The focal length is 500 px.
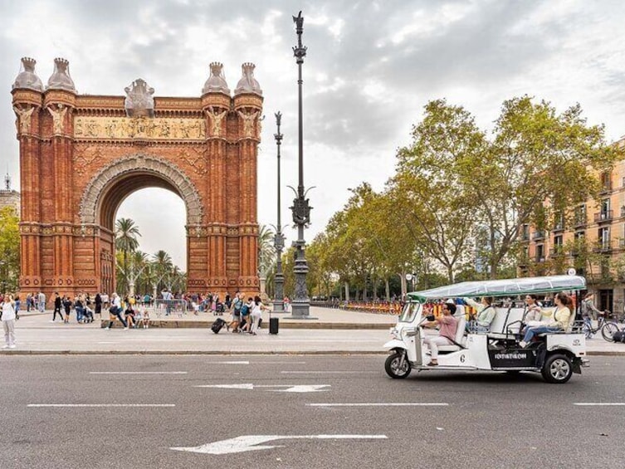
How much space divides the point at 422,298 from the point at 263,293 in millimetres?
36767

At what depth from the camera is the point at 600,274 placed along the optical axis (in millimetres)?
46196

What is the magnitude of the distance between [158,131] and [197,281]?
41.7 ft

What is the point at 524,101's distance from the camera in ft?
92.0

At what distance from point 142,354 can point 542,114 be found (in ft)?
76.4

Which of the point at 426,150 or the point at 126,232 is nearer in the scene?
the point at 426,150

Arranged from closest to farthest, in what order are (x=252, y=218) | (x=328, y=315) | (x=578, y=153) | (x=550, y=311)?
(x=550, y=311), (x=578, y=153), (x=328, y=315), (x=252, y=218)

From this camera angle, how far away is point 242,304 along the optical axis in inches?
802

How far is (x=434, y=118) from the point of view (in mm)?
29628

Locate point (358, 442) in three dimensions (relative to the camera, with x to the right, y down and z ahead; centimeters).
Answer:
(58, 260, 631)

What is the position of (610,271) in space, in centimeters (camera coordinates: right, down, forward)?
(2640, 331, 4549)

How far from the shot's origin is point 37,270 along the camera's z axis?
38.9m

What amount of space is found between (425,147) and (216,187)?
1801cm

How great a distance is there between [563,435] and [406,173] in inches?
1009

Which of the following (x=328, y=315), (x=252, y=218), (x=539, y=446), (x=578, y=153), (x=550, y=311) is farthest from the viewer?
(x=252, y=218)

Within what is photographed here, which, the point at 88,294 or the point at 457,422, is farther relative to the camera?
the point at 88,294

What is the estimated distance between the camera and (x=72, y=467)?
5.37 meters

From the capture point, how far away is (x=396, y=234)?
136 feet

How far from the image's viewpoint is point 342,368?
11938mm

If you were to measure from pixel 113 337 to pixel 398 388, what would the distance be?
12510mm

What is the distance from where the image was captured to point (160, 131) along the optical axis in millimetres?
41081

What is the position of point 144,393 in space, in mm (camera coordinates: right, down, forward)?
(-3017, 2852, 8999)

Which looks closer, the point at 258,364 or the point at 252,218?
the point at 258,364
